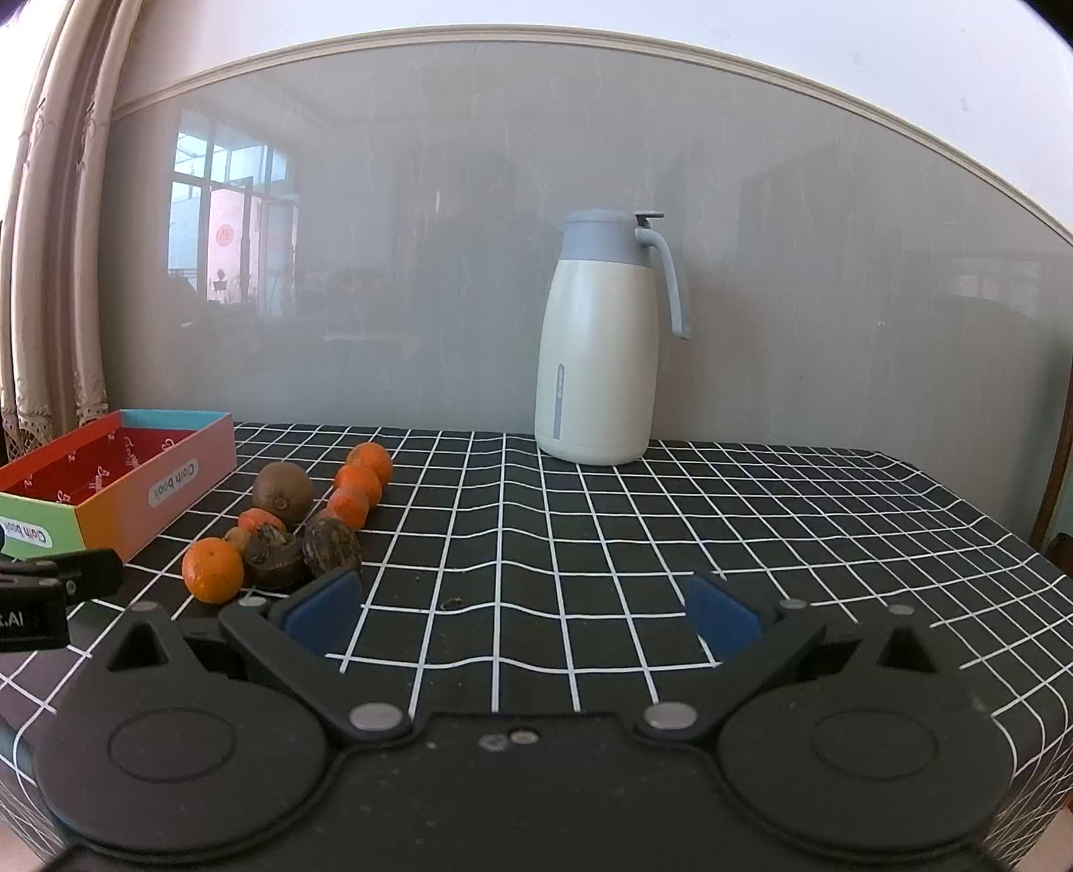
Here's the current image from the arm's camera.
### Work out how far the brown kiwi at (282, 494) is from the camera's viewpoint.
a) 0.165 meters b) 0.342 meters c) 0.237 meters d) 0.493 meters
b

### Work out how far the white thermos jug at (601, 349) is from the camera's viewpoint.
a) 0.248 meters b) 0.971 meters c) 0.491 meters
c

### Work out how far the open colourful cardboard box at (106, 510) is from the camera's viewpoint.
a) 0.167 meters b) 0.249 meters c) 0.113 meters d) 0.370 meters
b

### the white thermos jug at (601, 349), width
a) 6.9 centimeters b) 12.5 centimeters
b

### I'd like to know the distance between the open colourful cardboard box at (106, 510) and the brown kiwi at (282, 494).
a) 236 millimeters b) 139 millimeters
b

